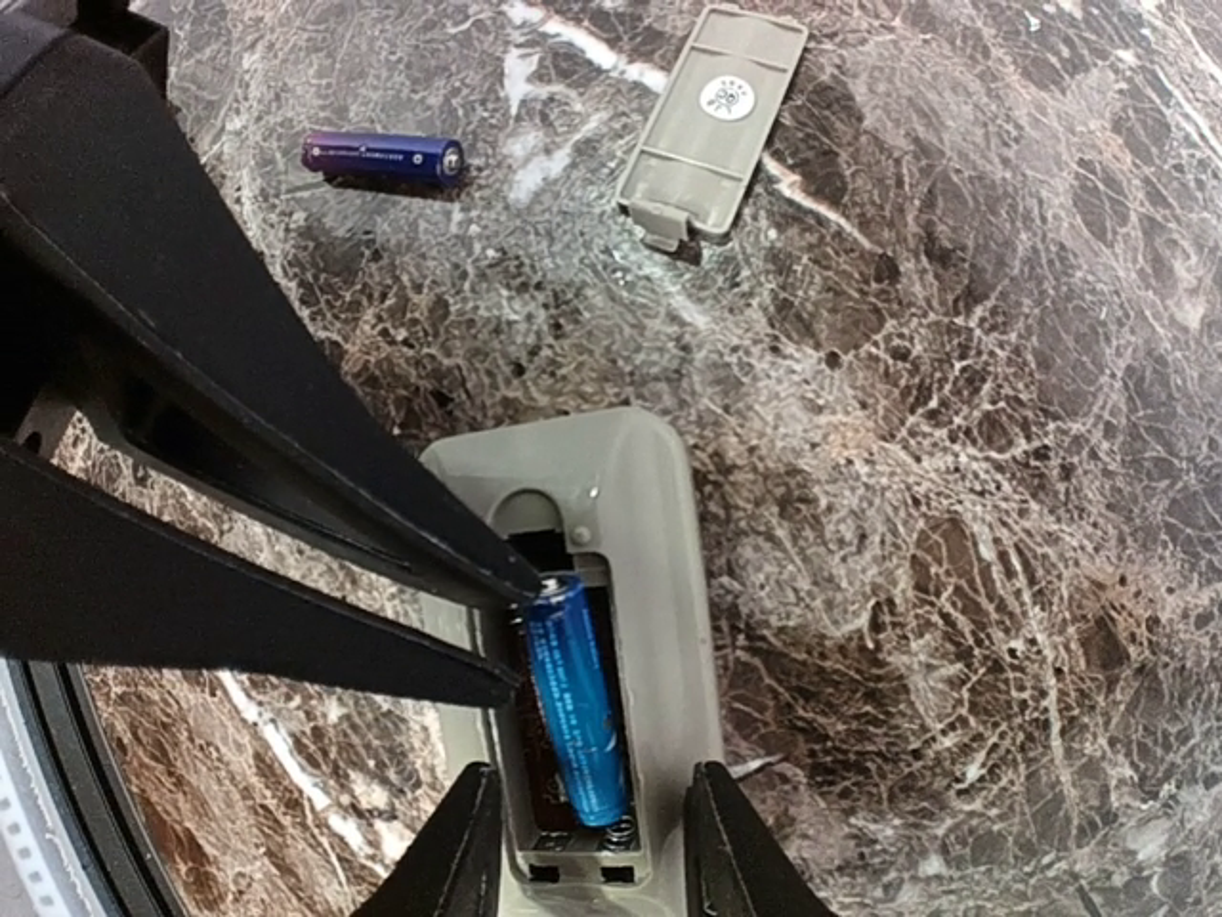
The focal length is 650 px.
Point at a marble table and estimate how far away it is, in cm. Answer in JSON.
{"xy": [993, 480], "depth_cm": 10.3}
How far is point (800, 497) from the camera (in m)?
0.11
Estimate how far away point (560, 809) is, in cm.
9.9
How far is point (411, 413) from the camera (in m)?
0.13
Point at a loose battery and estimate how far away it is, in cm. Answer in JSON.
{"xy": [384, 157], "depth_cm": 13.0}
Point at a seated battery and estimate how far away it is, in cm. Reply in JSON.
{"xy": [575, 698], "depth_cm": 9.1}
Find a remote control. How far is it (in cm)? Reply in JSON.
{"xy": [640, 497], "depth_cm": 9.8}
